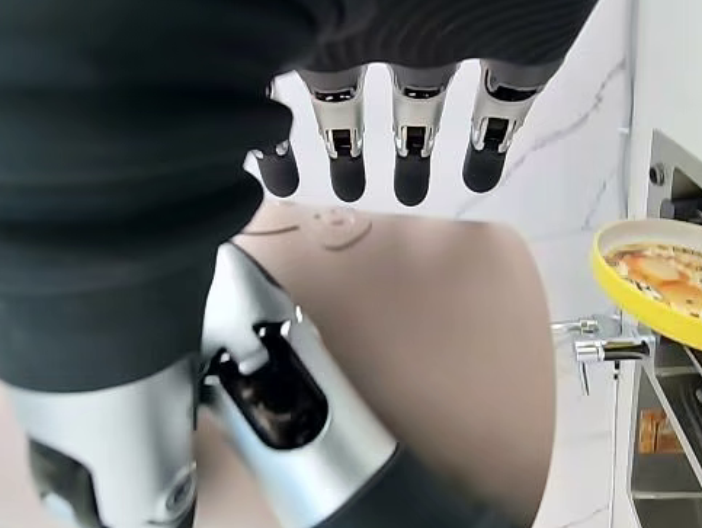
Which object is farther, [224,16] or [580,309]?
[580,309]

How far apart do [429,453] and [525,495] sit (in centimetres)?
2.1

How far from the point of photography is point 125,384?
2.45 inches

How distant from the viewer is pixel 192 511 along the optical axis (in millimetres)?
84

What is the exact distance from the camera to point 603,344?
2.183ft

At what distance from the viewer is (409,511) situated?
0.258 ft

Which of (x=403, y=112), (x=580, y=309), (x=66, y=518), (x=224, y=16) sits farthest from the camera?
(x=580, y=309)

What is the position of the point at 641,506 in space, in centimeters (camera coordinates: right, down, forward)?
(55.2, 46.1, 85.4)

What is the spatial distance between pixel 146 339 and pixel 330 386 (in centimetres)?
3.5

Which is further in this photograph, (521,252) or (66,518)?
(521,252)

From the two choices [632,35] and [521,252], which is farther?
[632,35]

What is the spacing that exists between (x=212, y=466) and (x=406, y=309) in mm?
50

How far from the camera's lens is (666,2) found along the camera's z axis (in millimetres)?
501

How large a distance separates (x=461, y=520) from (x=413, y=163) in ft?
0.406

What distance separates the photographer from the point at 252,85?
0.188ft

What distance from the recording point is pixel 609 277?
411 millimetres

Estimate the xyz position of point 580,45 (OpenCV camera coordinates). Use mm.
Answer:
(301, -286, 585)

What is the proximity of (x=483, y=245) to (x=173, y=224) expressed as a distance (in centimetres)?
7.3

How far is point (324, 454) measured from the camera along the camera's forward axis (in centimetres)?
7.9

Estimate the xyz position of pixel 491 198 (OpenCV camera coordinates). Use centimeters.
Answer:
(22.7, -10.5, 72.5)

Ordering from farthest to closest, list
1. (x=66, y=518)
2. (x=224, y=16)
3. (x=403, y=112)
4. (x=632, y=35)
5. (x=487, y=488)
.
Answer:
(x=632, y=35) → (x=403, y=112) → (x=487, y=488) → (x=66, y=518) → (x=224, y=16)

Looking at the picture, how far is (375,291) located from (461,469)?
4.0 cm

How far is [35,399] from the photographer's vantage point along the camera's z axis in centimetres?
6.1
